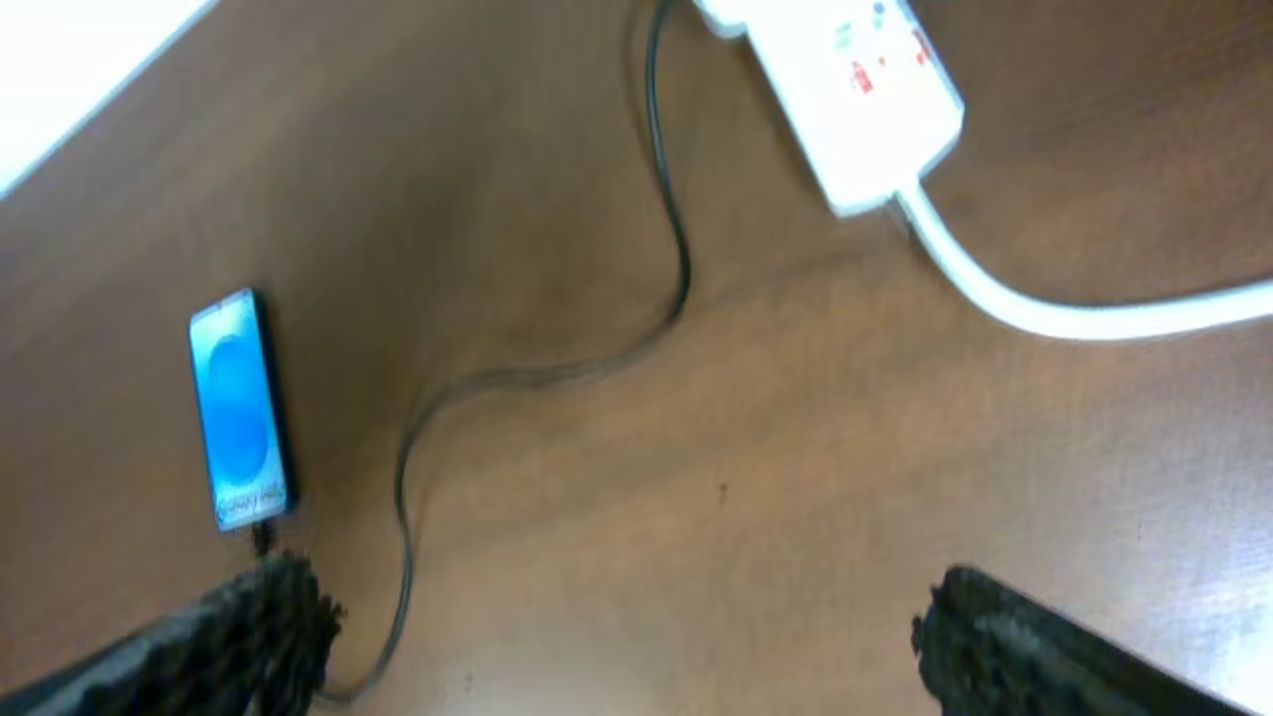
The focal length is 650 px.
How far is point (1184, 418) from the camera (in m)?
0.262
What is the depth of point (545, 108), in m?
0.390
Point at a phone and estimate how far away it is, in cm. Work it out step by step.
Pixel: (235, 386)
Edge pixels: (224, 298), (257, 520)
Span in the image = sqrt((257 - 224)^2 + (520 - 298)^2) = 224 px
Physical span: about 16.2 cm
Distance = focal length * physical span / span in the image = 650 * 16.2 / 224 = 47.0 cm
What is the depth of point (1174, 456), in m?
0.262
